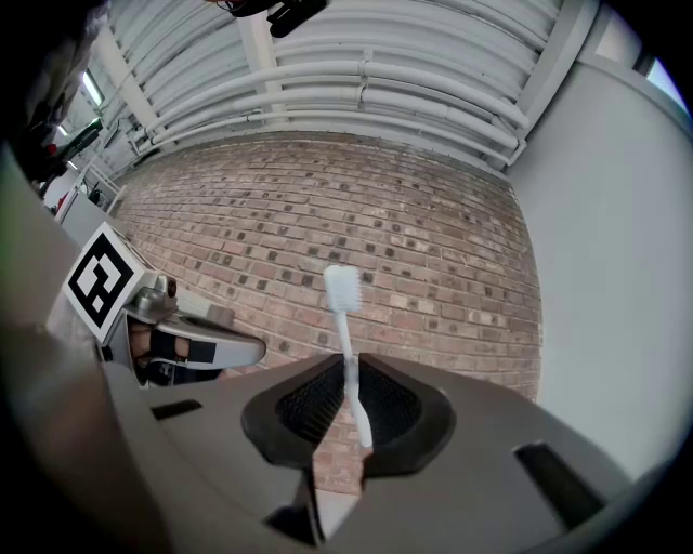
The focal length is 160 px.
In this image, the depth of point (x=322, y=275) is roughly 57.4 cm.
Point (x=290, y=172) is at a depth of 75.5 cm.
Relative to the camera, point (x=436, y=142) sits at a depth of 93.4 cm.
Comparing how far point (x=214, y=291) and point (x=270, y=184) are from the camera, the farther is point (x=270, y=184).
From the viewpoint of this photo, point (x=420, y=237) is 63.6 cm away.
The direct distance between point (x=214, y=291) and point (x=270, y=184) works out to 57.4 cm.
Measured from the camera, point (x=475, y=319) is 53.2 cm away.
